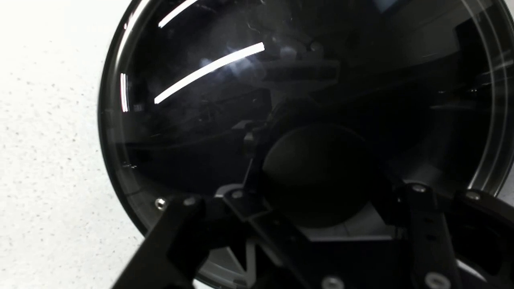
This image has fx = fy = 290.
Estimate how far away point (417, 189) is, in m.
0.117
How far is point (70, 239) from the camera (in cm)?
30.4
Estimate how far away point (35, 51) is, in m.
0.244
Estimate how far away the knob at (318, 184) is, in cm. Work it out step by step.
Real span ≈ 5.1 cm
Endpoints: (311, 126), (323, 226)
Apparent span = √((323 − 311)² + (226 − 126)²) = 101 px
Depth = focal length × real span / apparent span = 290 × 5.1 / 101 = 14.6 cm
